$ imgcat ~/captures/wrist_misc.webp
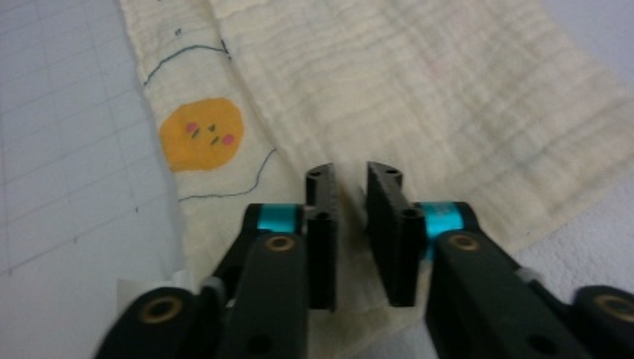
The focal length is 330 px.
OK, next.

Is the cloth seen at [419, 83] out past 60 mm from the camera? yes
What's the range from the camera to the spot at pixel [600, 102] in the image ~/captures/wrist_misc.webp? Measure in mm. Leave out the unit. 123
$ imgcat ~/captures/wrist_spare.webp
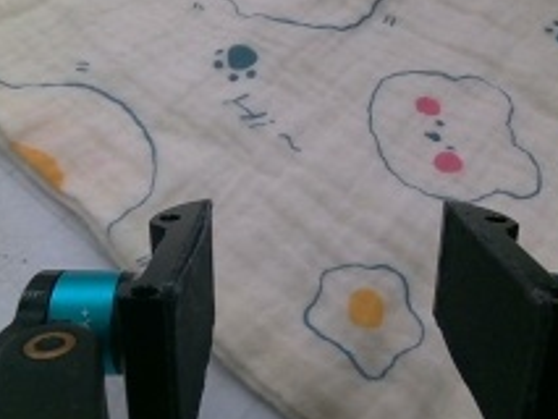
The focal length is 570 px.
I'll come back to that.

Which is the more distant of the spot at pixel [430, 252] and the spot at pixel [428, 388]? spot at pixel [430, 252]
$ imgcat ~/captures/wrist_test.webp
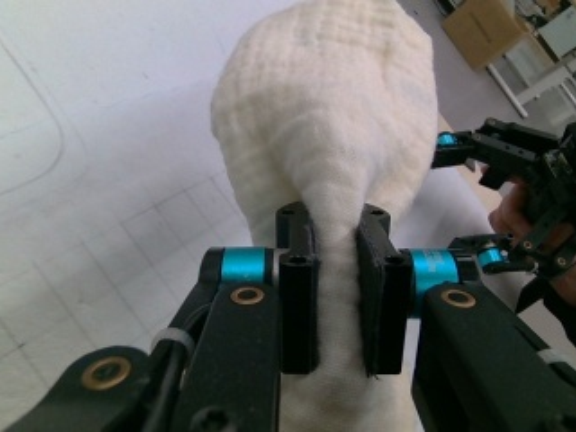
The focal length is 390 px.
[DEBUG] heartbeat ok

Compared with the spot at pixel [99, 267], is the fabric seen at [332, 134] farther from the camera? no
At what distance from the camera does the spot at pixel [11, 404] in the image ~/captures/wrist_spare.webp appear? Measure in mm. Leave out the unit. 57
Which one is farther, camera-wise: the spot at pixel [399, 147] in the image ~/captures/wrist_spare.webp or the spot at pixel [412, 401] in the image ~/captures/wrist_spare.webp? spot at pixel [399, 147] in the image ~/captures/wrist_spare.webp
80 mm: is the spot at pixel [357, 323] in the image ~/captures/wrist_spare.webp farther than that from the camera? yes
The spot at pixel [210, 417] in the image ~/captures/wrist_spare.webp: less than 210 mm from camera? yes
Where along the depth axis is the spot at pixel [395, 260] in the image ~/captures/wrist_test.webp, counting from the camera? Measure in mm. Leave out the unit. 76
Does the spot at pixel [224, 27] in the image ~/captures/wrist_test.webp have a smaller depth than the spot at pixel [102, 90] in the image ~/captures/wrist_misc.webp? no
